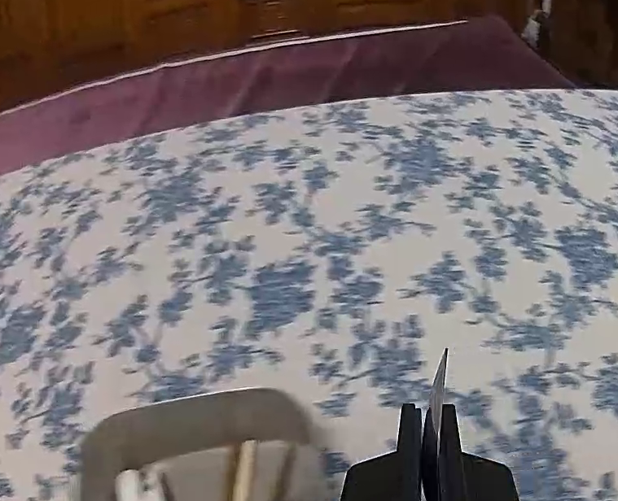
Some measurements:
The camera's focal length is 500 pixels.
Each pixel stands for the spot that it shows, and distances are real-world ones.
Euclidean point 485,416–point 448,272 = 11.6 centimeters.
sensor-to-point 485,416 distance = 25.8 centimeters.
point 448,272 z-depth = 34.3 centimeters.
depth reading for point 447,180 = 42.1 centimeters.
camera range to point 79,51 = 108.6 centimeters.
